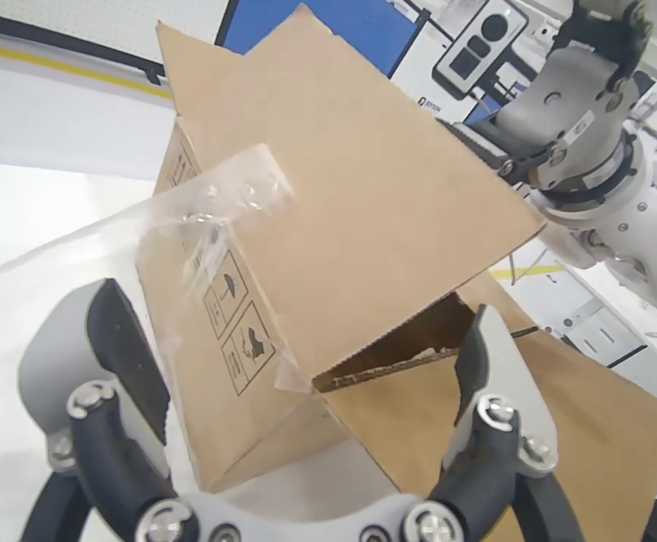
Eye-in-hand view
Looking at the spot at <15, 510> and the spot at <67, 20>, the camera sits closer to the spot at <15, 510>.
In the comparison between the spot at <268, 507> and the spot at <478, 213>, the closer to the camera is the spot at <478, 213>.
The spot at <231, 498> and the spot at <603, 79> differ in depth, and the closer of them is the spot at <603, 79>.
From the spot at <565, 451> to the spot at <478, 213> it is 125 millimetres.
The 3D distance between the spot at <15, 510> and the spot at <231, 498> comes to 135 millimetres.
